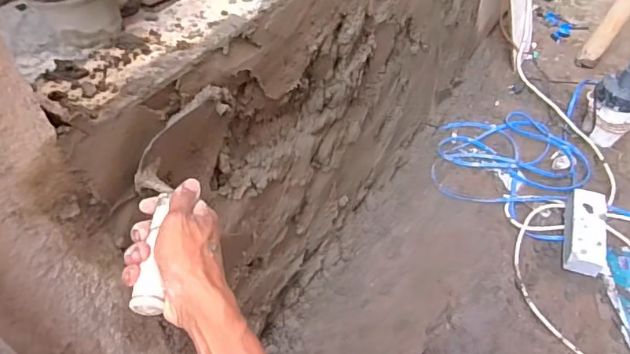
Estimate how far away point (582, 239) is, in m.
1.138
